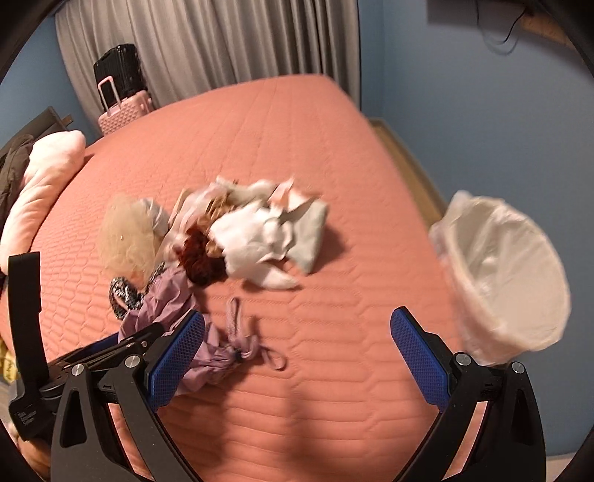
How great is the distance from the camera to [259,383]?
6.79 inches

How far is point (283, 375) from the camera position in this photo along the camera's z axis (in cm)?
17.5

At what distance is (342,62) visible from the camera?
117.9 cm

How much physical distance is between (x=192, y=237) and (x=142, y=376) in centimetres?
21.3

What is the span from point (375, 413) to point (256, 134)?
531 millimetres

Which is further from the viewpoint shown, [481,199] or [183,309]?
[481,199]

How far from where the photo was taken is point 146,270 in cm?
22.5

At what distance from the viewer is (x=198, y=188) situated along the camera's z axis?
357 millimetres

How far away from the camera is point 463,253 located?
32.8 centimetres

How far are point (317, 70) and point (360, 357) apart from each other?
1.66m

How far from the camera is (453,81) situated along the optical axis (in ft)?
1.84

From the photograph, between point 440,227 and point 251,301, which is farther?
point 440,227

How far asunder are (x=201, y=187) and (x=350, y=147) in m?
0.28

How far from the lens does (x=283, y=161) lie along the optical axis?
1.226 feet

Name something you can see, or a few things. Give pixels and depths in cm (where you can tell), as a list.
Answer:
- black suitcase (122, 91)
- white-lined trash bin (509, 267)
- pink pillow (41, 185)
- pouch (167, 297): 18.7 cm

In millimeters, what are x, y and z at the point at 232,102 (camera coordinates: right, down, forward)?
(-236, -544, 710)

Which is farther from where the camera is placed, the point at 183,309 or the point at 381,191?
the point at 381,191

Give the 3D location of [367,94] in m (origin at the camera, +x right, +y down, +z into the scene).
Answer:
(0.523, -1.123, 1.344)
